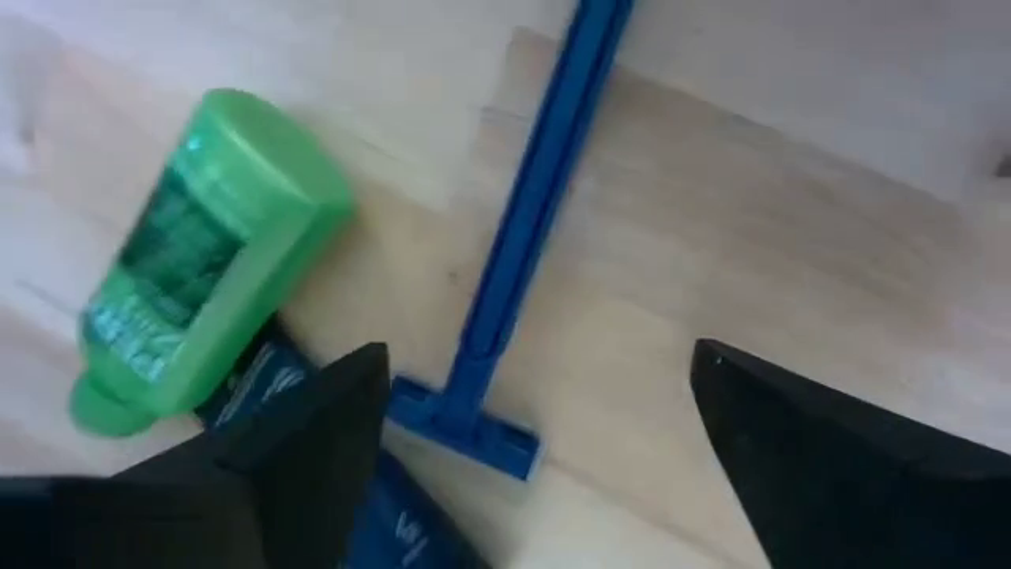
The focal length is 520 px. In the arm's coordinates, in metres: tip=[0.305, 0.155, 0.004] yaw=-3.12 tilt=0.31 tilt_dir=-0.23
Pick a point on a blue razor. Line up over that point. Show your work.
Blue razor: pixel (514, 269)
Where the gripper would land: (562, 347)
Offset right in the image ≈ -0.009 m
Offset up in the image ≈ 0.022 m
Image right, in the arm's axes = (cos(yaw), sin(yaw)) = (cos(-3.12), sin(-3.12)) = (-1.000, -0.022)
Image up, in the arm's axes = (-sin(yaw), cos(yaw)) = (0.022, -1.000)
Move = offset right · image right + offset up · image up = -0.009 · (-1.000, -0.022) + 0.022 · (0.022, -1.000) = (0.009, -0.022) m
Target = tip + move = (0.305, 0.155) + (0.009, -0.022) = (0.314, 0.133) m
Length of the move = √(0.009² + (-0.022)²) = 0.024 m
Lined up to begin with (within 0.02 m)? 0.024 ≥ 0.02, so no
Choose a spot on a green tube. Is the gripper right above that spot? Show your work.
Green tube: pixel (191, 261)
Where the gripper would land: (562, 347)
Offset right in the image ≈ -0.075 m
Offset up in the image ≈ 0.023 m
Image right, in the arm's axes = (cos(yaw), sin(yaw)) = (cos(-3.12), sin(-3.12)) = (-1.000, -0.022)
Image up, in the arm's axes = (-sin(yaw), cos(yaw)) = (0.022, -1.000)
Move = offset right · image right + offset up · image up = -0.075 · (-1.000, -0.022) + 0.023 · (0.022, -1.000) = (0.076, -0.021) m
Target = tip + move = (0.305, 0.155) + (0.076, -0.021) = (0.381, 0.134) m
Length of the move = √(0.076² + (-0.021)²) = 0.079 m
Lined up (within 0.02 m)? 0.079 ≥ 0.02, so no
